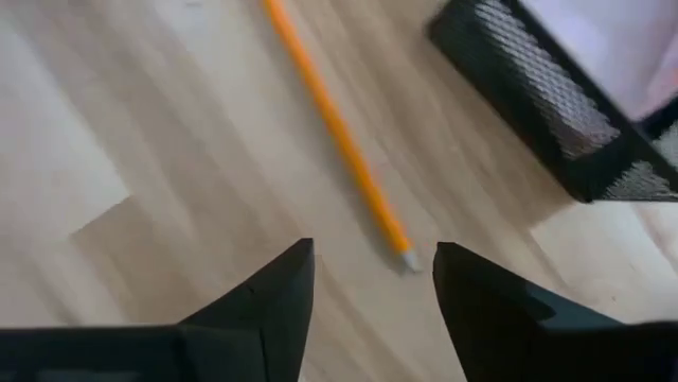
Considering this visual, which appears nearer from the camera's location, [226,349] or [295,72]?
[226,349]

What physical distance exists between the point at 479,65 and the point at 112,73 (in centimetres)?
15.2

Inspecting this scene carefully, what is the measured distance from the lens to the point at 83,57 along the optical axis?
0.464ft

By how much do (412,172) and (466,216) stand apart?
3.0 centimetres

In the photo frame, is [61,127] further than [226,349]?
Yes

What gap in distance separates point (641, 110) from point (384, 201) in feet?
0.392

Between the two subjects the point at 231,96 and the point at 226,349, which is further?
the point at 231,96

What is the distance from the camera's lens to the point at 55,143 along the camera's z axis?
141 mm

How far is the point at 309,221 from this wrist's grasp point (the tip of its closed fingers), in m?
0.044

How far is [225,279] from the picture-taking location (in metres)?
0.143

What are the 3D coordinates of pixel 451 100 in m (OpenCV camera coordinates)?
(0.045, -0.040, 0.147)

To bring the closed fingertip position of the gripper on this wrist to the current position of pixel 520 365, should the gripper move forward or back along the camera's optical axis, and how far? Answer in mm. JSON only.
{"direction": "back", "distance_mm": 46}

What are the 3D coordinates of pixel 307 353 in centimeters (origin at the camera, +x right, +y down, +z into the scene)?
(-1.6, 6.6, 14.3)

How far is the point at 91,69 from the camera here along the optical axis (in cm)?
14.2

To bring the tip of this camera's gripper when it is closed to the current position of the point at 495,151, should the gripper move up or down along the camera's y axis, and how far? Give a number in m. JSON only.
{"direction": "up", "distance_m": 0.037}

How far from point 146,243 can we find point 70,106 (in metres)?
0.065

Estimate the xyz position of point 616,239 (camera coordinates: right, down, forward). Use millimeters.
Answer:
(117, 19, 148)

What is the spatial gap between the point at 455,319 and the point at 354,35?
0.117 metres

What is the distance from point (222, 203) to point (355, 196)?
0.181ft

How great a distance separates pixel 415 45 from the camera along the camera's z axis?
14.6 cm

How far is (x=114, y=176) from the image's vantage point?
0.141 metres

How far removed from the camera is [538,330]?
57 millimetres

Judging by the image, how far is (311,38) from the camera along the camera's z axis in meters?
0.145

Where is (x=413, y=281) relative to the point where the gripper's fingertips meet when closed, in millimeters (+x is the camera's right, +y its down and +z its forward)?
(18, 18, 36)

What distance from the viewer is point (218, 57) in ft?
0.471
